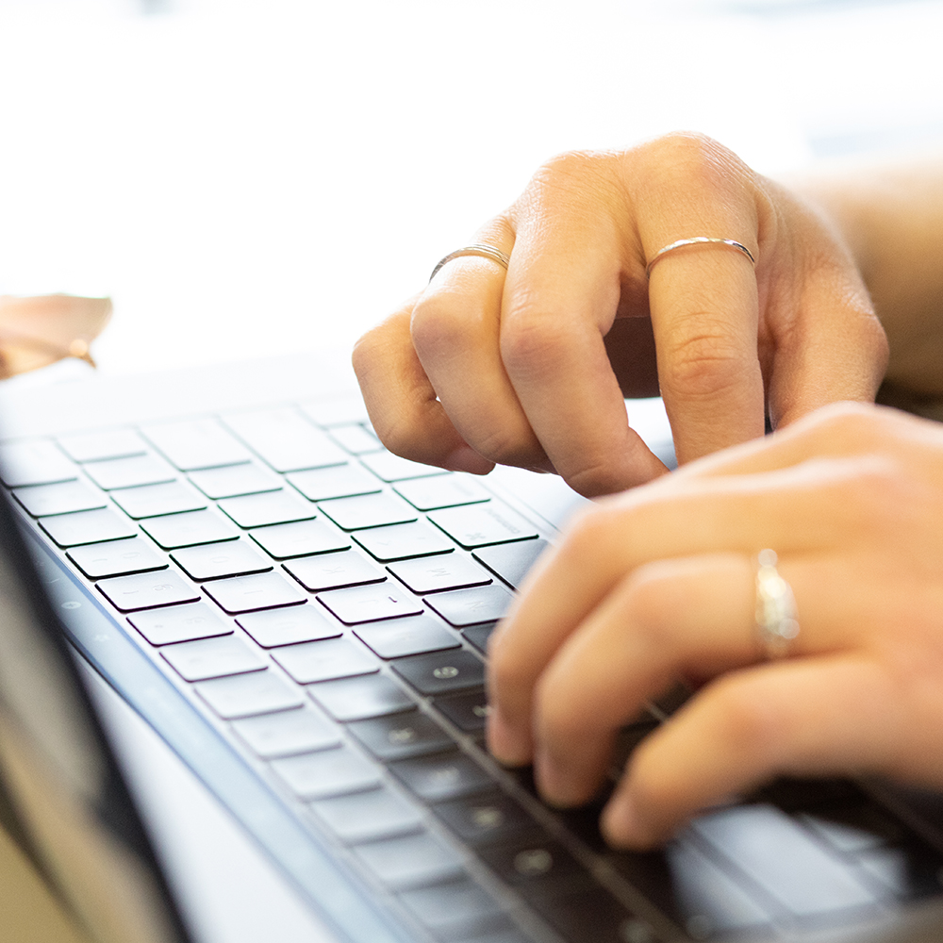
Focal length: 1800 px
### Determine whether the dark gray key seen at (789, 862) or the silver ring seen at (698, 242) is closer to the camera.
The dark gray key.

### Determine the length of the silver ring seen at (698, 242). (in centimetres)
1.7 centimetres.

